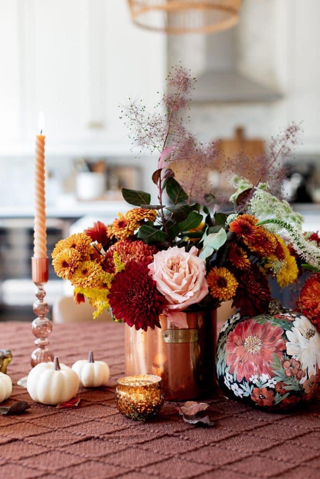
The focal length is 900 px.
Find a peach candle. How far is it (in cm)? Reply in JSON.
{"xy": [39, 196], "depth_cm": 157.4}
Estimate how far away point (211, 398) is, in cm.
149.3
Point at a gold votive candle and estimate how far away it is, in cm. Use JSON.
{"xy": [139, 396], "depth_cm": 137.0}
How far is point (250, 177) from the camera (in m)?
1.614
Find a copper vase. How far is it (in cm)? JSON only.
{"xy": [175, 354], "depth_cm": 145.9}
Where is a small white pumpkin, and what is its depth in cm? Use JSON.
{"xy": [52, 382], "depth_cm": 144.6}
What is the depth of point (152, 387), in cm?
137.3
